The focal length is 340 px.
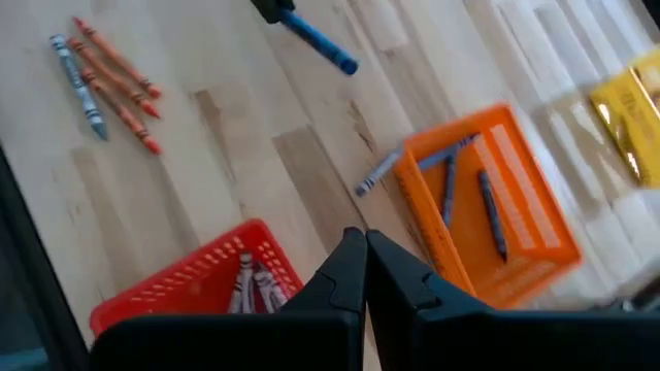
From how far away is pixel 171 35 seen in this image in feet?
0.952

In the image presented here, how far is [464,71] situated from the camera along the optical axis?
359 mm

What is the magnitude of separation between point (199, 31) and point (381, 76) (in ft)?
0.567

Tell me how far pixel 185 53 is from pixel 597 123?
0.452m

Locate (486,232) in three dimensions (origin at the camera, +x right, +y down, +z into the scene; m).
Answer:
(0.144, 0.045, 0.323)

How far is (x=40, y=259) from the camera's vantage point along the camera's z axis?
0.775 feet

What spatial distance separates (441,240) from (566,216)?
0.183 meters

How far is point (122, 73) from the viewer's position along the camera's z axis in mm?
272

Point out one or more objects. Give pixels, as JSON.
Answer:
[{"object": "red tray", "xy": [196, 270]}]

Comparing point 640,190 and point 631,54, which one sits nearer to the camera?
point 640,190

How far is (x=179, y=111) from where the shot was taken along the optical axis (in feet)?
0.917

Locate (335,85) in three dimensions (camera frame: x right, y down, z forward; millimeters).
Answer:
(-1, -96, 319)

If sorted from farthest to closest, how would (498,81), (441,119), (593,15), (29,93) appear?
(593,15) → (498,81) → (441,119) → (29,93)

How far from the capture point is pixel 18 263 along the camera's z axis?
0.233 meters

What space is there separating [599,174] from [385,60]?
27.7cm

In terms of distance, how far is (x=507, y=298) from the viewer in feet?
0.864

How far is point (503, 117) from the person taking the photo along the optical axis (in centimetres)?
29.5

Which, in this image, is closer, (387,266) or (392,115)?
(387,266)
